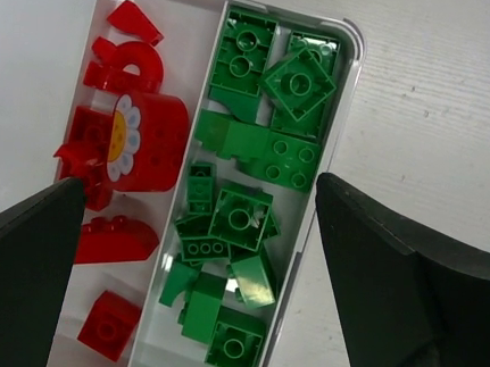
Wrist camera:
left/right distance from the fingertips to the white tray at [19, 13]
A: right: 133mm
B: left: 133mm
Answer:
B
How far off are the gripper fingertips from the small dark red lego at [113, 319]?
A: 93mm
B: 201mm
C: 437mm
D: 43mm
Answer:
B
By how much should the gripper move forward to bring its tips level with the white tray?
A: 88mm
B: 393mm
C: 186mm
D: 42mm
Answer:
C
